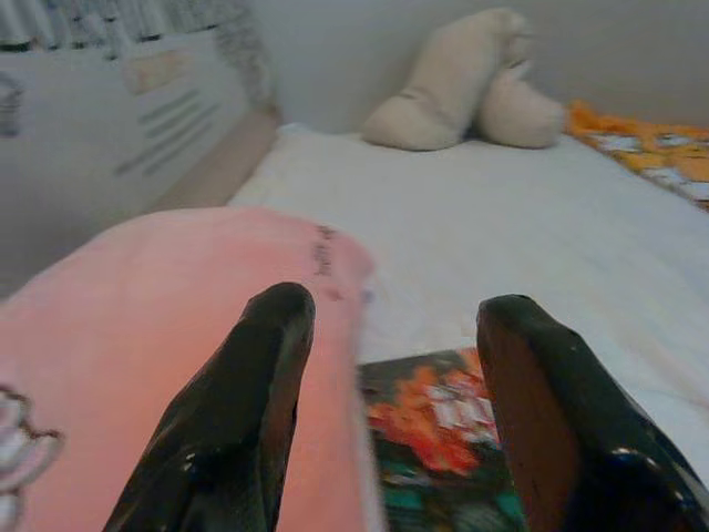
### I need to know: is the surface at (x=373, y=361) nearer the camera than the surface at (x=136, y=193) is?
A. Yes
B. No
A. Yes

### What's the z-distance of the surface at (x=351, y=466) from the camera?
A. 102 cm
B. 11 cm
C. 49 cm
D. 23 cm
D. 23 cm

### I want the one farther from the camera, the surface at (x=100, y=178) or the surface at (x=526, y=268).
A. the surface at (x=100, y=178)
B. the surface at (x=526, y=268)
B. the surface at (x=526, y=268)

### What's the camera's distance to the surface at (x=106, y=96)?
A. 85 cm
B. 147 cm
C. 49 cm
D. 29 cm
C. 49 cm

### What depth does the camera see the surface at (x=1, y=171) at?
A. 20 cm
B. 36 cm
B. 36 cm

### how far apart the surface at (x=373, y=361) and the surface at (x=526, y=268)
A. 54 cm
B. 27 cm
B. 27 cm

